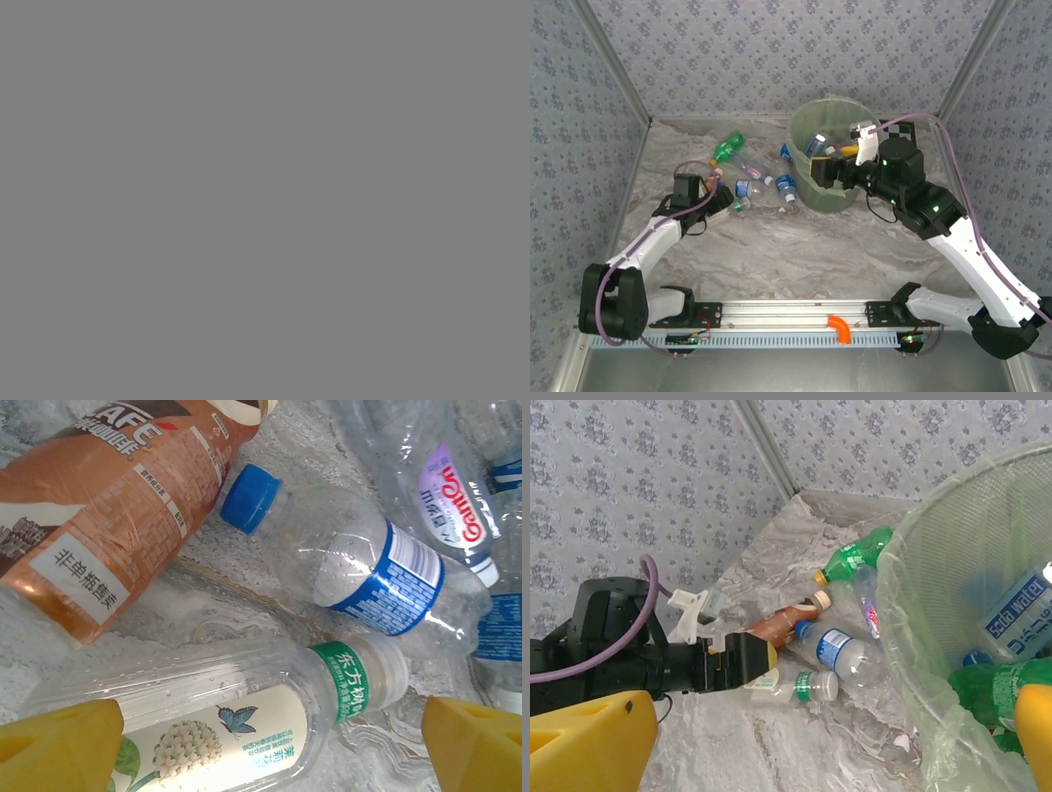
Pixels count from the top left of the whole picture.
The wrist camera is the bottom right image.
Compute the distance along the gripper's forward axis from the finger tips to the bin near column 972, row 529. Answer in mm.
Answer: 238 mm
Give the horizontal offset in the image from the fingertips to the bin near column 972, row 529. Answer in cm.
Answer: Right by 12 cm
